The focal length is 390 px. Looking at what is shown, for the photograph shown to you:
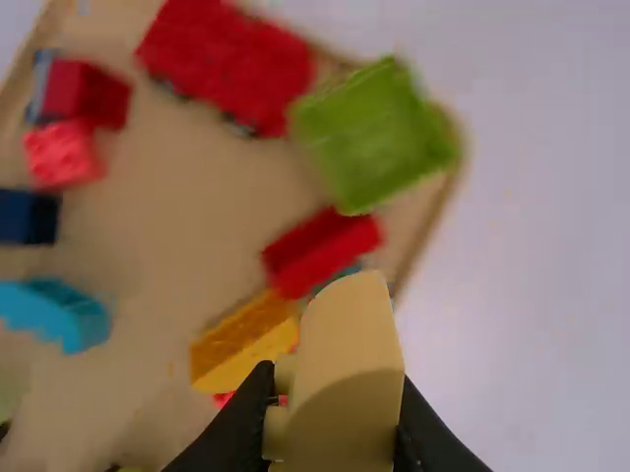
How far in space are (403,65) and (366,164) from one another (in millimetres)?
51

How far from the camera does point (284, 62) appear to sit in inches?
8.00

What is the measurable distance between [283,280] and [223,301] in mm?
54

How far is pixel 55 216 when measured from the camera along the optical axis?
224 millimetres

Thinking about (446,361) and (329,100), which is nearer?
(329,100)

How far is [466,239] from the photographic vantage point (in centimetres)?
23.2

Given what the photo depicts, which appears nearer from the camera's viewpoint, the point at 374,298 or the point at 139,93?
the point at 374,298

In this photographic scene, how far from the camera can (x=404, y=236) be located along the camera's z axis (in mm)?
227

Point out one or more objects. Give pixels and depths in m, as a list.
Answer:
- green block [374, 133]: 0.201 m
- red toy car [231, 64]: 0.206 m
- red block [320, 251]: 0.197 m
- yellow block [349, 384]: 0.062 m

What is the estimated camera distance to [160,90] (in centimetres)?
23.0

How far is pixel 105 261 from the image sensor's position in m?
0.230

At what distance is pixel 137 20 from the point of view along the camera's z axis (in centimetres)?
23.0

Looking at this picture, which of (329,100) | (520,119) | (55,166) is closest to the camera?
(329,100)

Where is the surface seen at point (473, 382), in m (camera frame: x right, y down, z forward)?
(0.091, 0.086, 0.231)

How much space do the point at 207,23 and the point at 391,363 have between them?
211 millimetres

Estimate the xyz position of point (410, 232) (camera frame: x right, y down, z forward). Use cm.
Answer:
(5.1, -0.4, 22.7)

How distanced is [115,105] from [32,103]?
4.2 centimetres

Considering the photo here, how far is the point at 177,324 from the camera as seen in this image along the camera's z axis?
230mm
